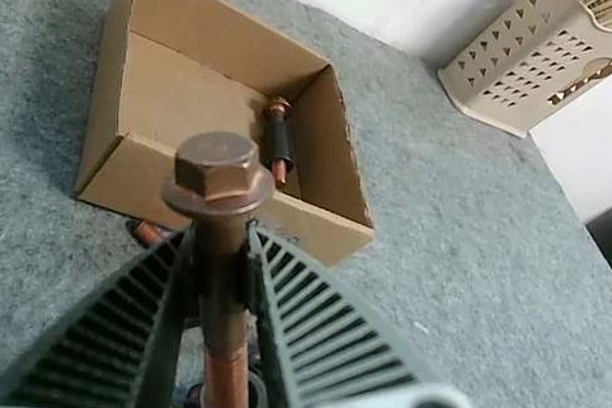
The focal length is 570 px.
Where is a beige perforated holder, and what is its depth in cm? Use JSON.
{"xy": [546, 45], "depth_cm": 57.4}
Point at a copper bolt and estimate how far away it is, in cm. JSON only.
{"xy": [219, 237], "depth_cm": 11.7}
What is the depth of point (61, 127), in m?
0.30
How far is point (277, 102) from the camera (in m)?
0.40
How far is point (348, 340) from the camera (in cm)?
9.2
